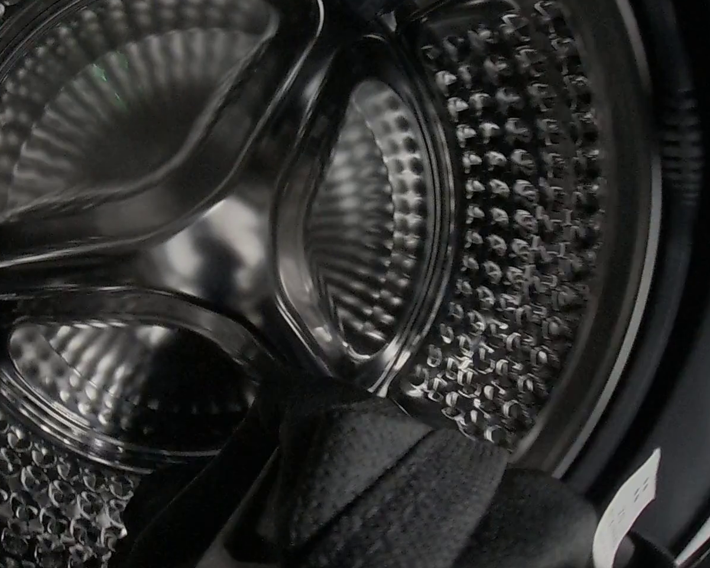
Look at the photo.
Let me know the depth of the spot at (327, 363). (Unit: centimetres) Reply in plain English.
29.4 cm.
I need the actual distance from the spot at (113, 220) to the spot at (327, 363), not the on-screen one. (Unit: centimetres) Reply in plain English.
That's roughly 22.2 cm.
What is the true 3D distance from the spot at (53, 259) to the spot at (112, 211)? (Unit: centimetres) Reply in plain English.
approx 5.9 cm
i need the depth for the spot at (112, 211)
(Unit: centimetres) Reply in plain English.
I'd estimate 16.3 cm.
